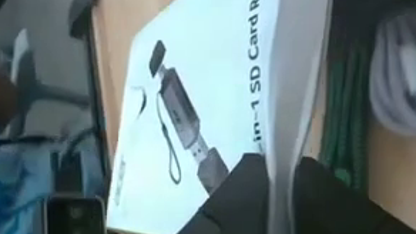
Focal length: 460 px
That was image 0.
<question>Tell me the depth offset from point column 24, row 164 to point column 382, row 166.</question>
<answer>around -56.5 cm</answer>
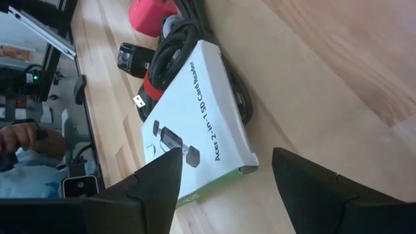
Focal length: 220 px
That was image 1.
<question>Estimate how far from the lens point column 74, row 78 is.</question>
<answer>around 46.1 cm</answer>
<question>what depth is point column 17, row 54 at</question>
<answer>around 329.1 cm</answer>
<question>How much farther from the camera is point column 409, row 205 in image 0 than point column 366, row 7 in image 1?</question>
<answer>6.3 cm</answer>
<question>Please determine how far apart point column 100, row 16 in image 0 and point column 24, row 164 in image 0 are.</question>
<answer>around 41.5 cm</answer>
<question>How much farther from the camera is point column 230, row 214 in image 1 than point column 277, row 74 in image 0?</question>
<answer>4.7 cm</answer>
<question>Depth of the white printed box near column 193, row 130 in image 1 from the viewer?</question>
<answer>around 12.8 cm</answer>
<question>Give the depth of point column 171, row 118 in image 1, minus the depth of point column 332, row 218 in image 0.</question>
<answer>7.8 cm</answer>
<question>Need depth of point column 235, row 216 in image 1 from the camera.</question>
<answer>around 15.2 cm</answer>
